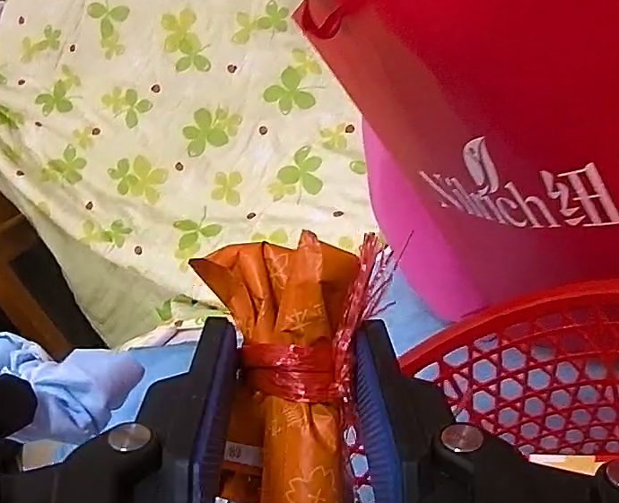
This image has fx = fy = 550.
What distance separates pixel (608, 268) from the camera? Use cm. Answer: around 24.9 cm
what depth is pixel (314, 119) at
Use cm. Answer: around 104.6 cm
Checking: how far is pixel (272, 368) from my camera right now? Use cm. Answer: around 11.8 cm
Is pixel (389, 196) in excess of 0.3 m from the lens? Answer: yes
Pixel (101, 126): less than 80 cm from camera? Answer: no
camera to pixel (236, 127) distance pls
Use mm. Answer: around 1097 mm
